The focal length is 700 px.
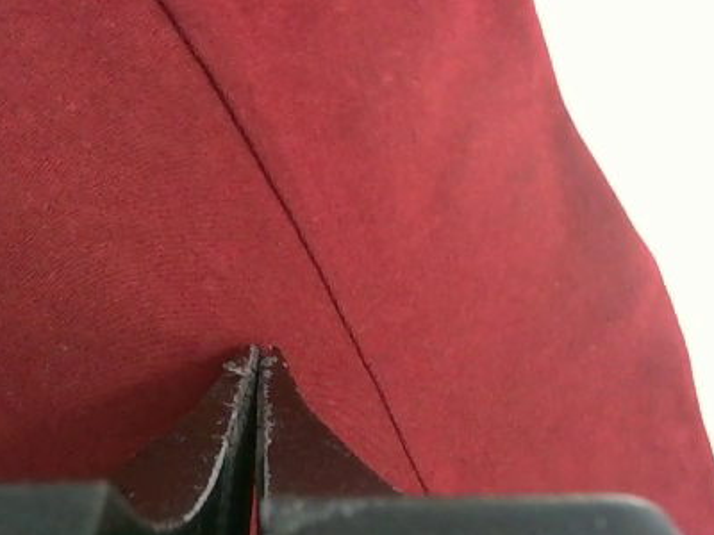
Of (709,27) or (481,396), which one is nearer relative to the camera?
(481,396)

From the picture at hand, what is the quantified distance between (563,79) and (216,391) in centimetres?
13.7

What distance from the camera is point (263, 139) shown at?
151 mm

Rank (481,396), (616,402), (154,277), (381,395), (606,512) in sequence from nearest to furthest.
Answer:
(606,512)
(154,277)
(381,395)
(481,396)
(616,402)

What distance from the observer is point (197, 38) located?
0.459 feet

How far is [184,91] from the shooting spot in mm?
140

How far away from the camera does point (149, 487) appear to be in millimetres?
77

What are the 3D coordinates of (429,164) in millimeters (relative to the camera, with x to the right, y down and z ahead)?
(18, -27, 183)

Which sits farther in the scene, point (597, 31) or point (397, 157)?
point (597, 31)

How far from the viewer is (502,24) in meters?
0.193

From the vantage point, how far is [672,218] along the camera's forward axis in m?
0.234

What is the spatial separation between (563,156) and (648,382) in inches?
3.27

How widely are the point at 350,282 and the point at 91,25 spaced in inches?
3.16

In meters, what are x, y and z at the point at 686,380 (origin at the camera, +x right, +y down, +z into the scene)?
(0.111, 0.038, 0.245)

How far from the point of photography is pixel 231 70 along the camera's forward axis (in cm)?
14.6

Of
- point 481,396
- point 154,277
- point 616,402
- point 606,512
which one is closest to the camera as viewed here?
point 606,512

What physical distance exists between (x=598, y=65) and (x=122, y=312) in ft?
0.503

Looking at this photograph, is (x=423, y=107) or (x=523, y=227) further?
(x=523, y=227)

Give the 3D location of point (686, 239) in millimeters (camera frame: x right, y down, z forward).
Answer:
(108, -9, 239)

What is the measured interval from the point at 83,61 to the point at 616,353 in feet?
0.592

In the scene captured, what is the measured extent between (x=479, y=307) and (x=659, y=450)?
9.4cm

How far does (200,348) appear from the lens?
0.466 feet

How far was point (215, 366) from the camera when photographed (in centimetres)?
14.4
